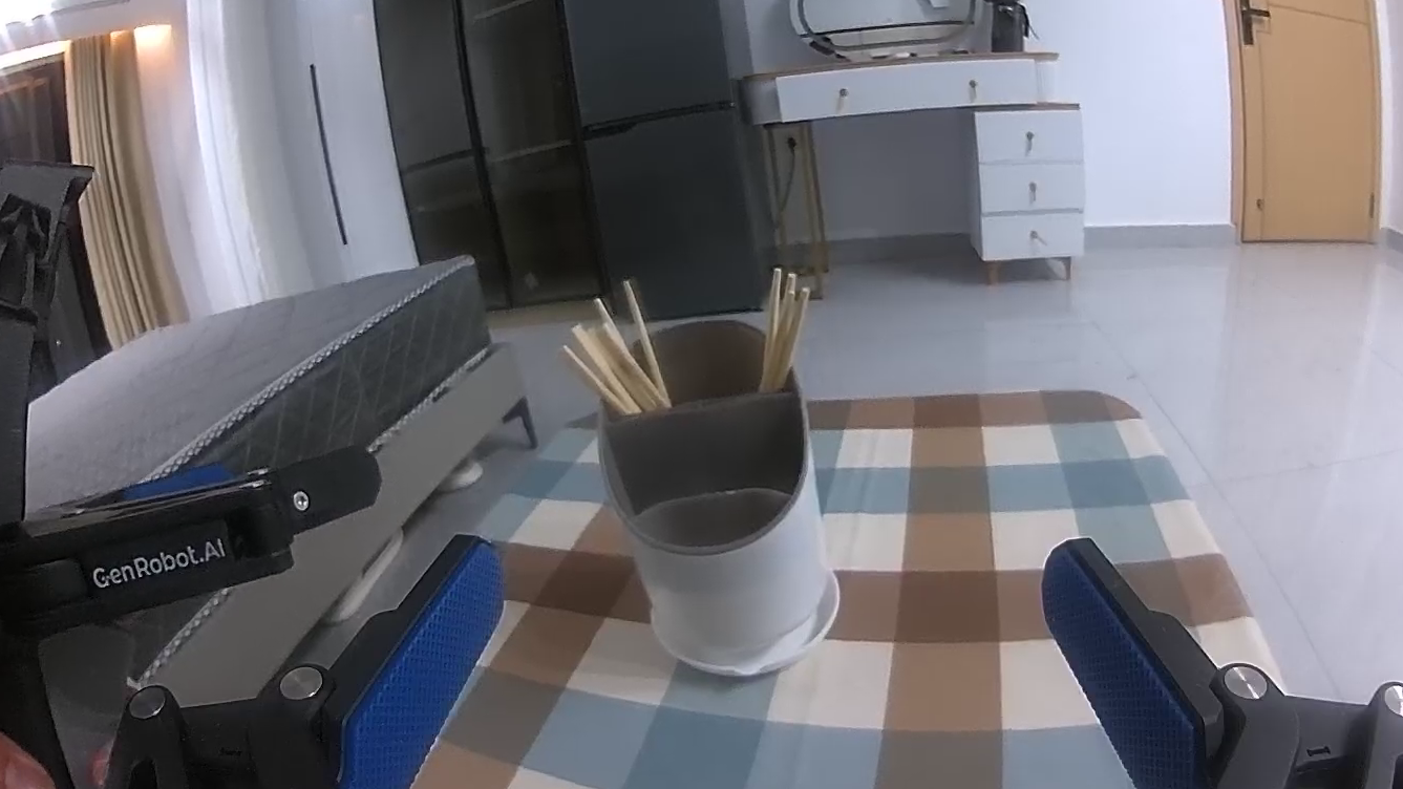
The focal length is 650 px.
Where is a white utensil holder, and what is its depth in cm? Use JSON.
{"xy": [734, 551], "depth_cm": 29.5}
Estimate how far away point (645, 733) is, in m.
0.305
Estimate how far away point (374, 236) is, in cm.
217.6
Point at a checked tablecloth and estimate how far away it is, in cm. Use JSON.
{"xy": [970, 551], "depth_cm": 41.2}
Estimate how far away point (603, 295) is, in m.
2.146
